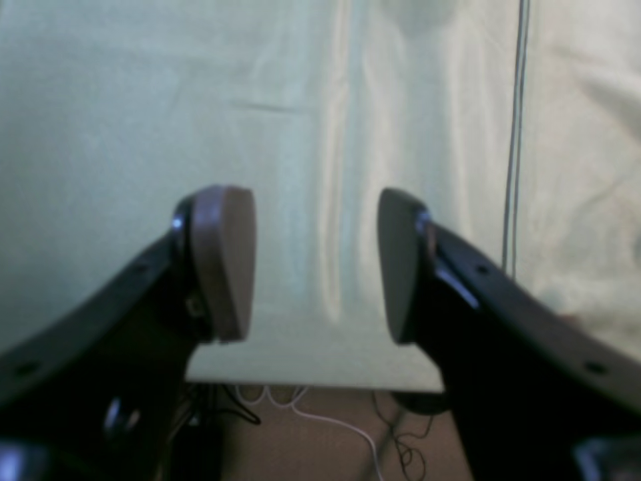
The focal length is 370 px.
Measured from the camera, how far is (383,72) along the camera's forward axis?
26.3cm

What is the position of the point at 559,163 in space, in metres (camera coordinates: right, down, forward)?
(0.173, -0.056, 0.267)

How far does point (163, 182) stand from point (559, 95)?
0.958ft

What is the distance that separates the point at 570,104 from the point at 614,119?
0.037m

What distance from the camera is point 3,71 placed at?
0.230 m

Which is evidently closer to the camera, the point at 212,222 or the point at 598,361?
the point at 598,361

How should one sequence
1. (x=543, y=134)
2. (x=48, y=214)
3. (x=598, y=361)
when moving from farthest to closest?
(x=543, y=134), (x=48, y=214), (x=598, y=361)

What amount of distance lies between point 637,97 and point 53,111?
1.369ft

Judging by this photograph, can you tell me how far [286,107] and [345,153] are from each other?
51 mm

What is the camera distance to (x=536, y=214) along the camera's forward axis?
0.847ft

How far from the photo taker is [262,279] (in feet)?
0.755

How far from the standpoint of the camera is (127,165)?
0.230m

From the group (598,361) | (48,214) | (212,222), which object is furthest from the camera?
(48,214)

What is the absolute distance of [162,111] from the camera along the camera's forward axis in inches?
9.41

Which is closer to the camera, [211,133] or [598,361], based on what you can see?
[598,361]

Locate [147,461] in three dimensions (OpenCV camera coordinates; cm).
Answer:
(-3.5, 4.5, 7.3)

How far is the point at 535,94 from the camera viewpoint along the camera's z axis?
274 mm

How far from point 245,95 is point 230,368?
0.584 ft

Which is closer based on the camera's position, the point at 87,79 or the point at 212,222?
the point at 212,222

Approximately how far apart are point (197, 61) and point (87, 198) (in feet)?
0.379

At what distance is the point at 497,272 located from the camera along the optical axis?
0.079 metres

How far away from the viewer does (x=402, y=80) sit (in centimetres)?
26.4

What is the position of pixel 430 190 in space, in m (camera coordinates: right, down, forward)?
(0.075, -0.034, 0.253)
